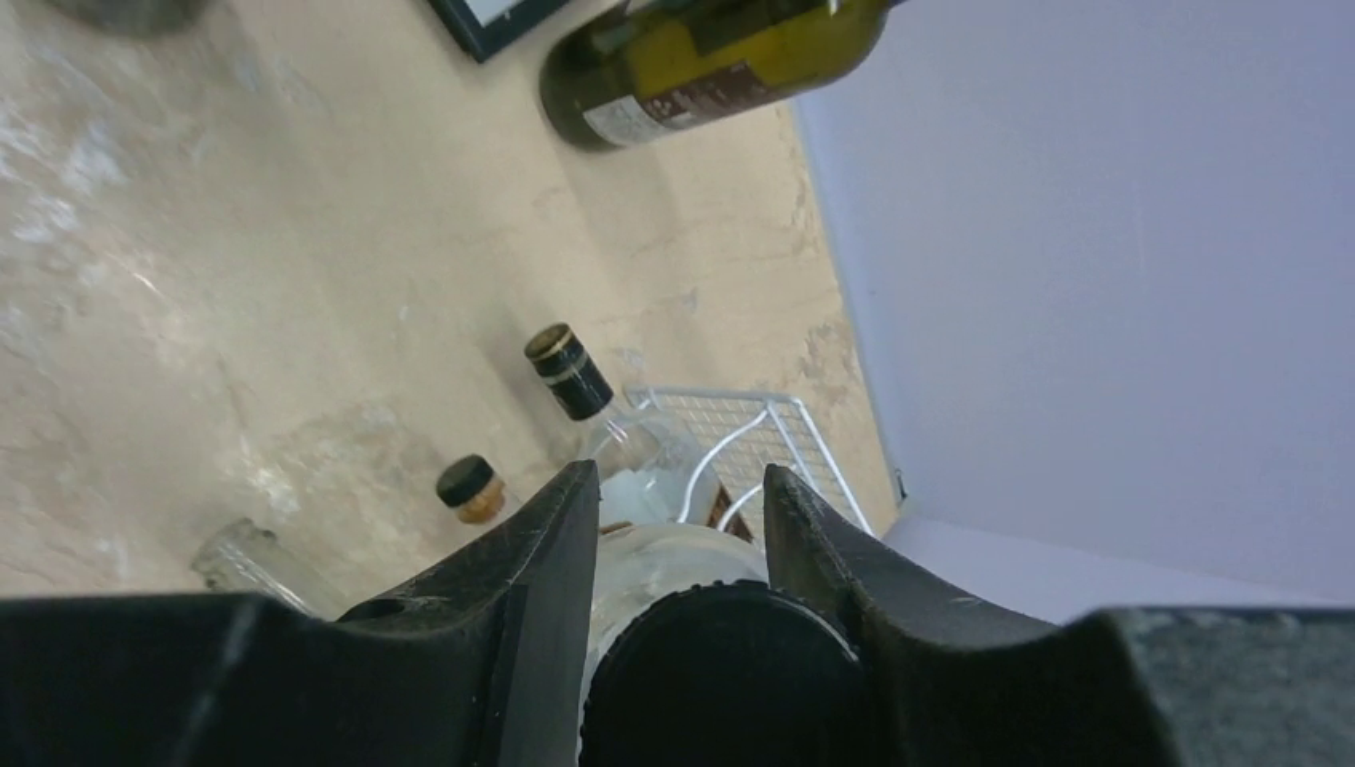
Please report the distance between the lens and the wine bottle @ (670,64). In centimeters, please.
34.2
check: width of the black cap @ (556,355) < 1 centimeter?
no
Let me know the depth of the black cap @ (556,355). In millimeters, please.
368
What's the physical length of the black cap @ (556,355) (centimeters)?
5.4
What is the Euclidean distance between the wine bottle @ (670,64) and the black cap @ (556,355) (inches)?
6.2
